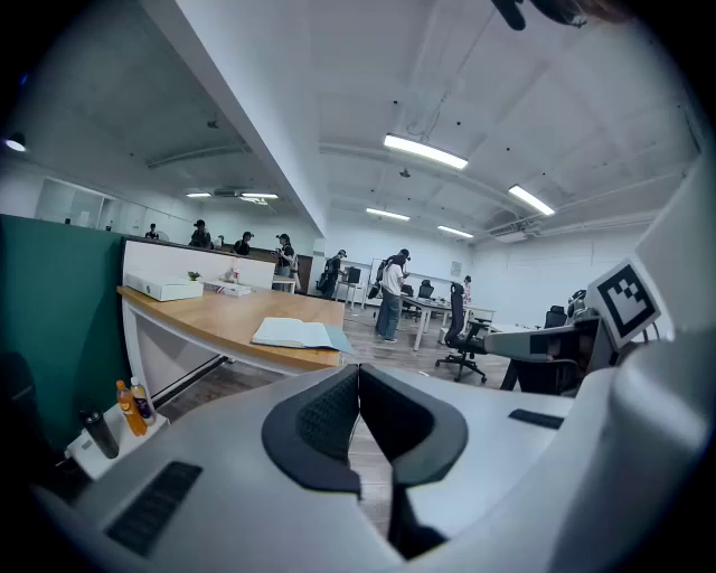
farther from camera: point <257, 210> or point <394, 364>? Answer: point <257, 210>
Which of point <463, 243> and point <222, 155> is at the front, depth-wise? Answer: point <222, 155>
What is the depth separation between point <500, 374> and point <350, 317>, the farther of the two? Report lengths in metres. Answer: 2.26 m
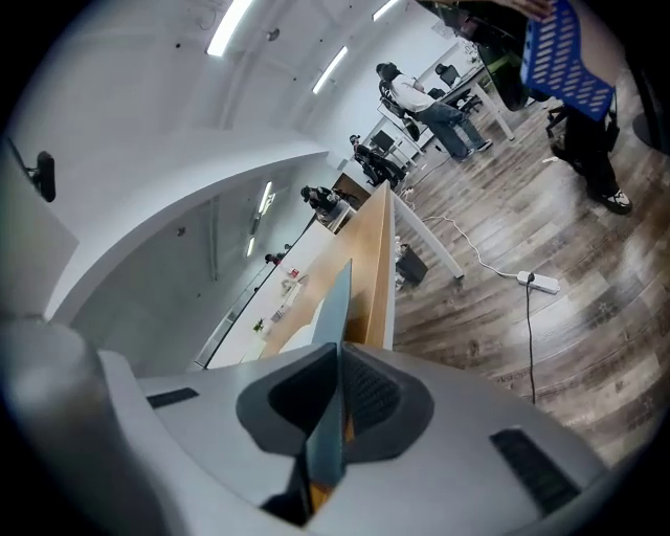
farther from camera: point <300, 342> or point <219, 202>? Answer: point <219, 202>
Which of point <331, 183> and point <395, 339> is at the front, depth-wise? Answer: point <395, 339>
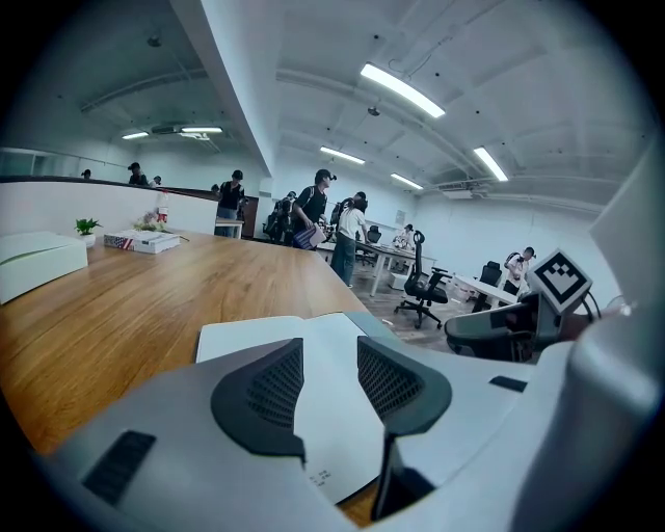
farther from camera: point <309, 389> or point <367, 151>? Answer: point <367, 151>
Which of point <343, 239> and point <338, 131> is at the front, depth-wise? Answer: point <343, 239>
